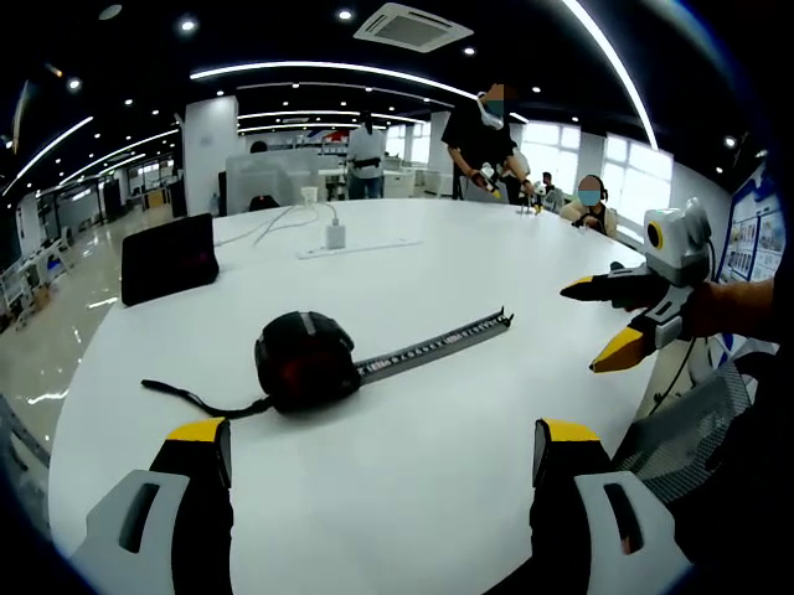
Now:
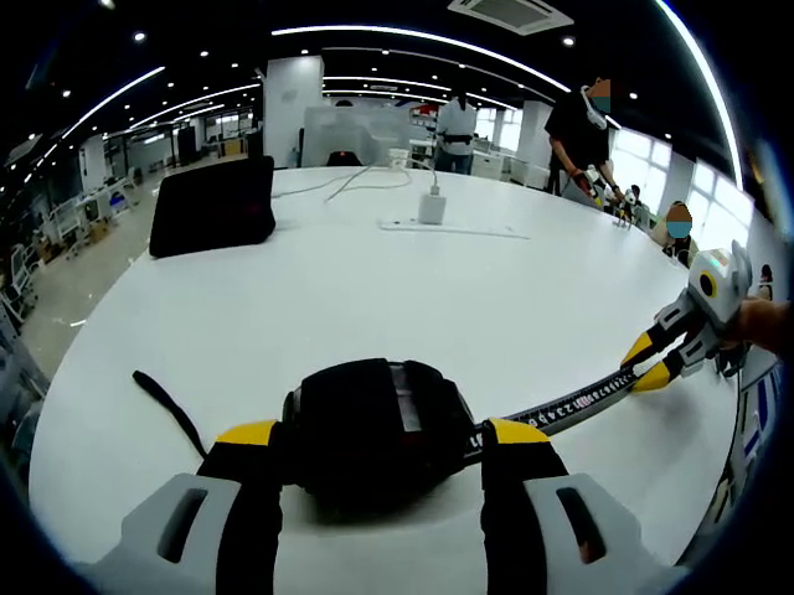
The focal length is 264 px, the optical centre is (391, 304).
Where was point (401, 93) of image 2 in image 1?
[312, 123]
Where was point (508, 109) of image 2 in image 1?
[416, 124]
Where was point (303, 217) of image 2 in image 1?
[239, 260]
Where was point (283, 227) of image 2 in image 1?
[225, 269]
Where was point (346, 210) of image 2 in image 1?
[270, 248]
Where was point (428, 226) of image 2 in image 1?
[335, 250]
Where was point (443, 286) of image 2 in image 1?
[346, 291]
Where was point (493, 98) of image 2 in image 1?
[401, 115]
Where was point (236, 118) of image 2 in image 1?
[156, 167]
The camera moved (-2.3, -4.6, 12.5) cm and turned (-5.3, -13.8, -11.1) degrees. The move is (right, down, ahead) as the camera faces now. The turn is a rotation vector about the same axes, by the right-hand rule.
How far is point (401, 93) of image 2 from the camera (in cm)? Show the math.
In image 1: (312, 123)
Lens distortion: too large to triangulate
Depth ≈ 465.3 cm
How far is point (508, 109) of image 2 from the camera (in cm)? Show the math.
In image 1: (416, 124)
Lens distortion: too large to triangulate
Depth ≈ 464.4 cm
